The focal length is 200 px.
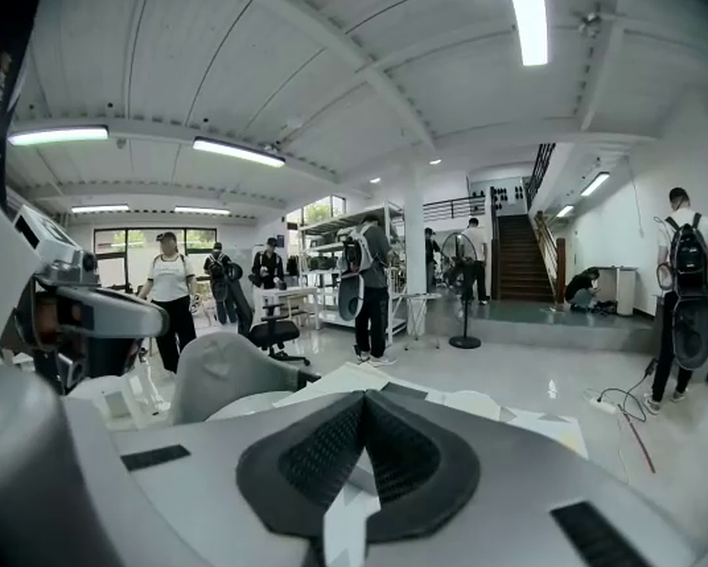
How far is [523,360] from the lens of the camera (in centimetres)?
169.1

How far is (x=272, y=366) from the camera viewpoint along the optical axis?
29.43 inches

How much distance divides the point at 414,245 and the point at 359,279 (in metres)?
1.392

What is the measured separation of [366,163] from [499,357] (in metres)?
3.640

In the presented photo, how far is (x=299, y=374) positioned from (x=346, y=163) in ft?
12.026

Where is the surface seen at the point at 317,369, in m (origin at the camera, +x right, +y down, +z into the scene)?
(-0.400, 0.926, 2.040)

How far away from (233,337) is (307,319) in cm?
320.5

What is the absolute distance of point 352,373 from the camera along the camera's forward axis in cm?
50.2

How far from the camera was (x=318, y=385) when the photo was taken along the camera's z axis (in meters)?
0.446

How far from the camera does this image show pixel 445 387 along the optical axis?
4.945 ft

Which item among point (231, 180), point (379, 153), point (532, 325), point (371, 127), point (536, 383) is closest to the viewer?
point (536, 383)

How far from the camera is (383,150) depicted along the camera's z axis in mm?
2951

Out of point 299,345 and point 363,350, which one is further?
point 299,345

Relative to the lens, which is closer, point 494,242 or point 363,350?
point 363,350

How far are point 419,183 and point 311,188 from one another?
2593 mm

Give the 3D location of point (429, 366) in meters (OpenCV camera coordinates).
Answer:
(0.794, 0.873, 1.910)

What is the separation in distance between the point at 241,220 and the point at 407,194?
5.053m

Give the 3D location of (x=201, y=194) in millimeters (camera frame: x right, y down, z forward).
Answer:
(-3275, -1918, 3570)

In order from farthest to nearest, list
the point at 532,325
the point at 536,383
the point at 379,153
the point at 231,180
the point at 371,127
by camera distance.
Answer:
the point at 231,180 > the point at 379,153 > the point at 371,127 > the point at 532,325 > the point at 536,383

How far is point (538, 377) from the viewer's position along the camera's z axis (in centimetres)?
133.8

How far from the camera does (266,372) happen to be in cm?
74.0

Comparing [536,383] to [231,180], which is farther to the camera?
[231,180]

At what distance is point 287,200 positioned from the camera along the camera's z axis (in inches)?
197.62
